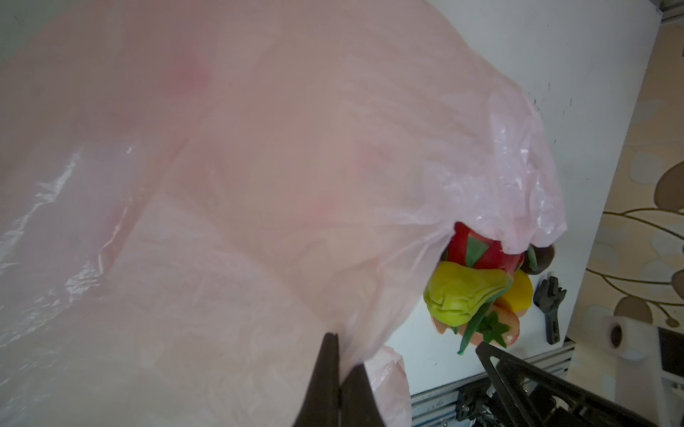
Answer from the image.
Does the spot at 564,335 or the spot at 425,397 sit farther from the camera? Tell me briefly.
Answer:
It's the spot at 564,335.
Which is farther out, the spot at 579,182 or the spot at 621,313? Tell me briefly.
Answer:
The spot at 621,313 lies farther out.
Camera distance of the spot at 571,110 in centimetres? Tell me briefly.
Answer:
Roughly 43.0cm from the viewpoint.
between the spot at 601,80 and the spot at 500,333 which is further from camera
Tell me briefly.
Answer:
The spot at 601,80 is deeper.
